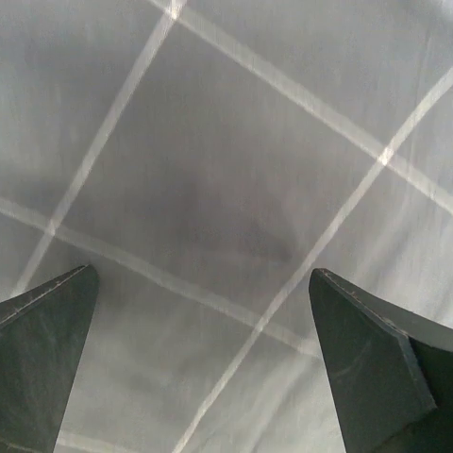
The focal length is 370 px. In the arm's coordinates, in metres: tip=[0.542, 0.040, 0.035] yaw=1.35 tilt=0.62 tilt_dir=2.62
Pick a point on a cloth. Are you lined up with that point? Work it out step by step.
Cloth: at (231, 160)
Spot straight below the gripper: (203, 274)
Offset right in the image ~ 0.010 m
Offset up in the image ~ 0.045 m
Image right, in the arm's axes = (cos(yaw), sin(yaw)) = (cos(1.35), sin(1.35)) = (0.219, 0.976)
Image up, in the arm's axes = (-sin(yaw), cos(yaw)) = (-0.976, 0.219)
Move = offset right * image right + offset up * image up = 0.010 * (0.219, 0.976) + 0.045 * (-0.976, 0.219) = (-0.042, 0.020) m
New position = tip + move = (0.542, 0.040) + (-0.042, 0.020) = (0.500, 0.060) m
Distance to move = sqrt((-0.042)**2 + 0.020**2) = 0.047 m
Lined up (within 0.02 m)? 0.047 >= 0.02, so no
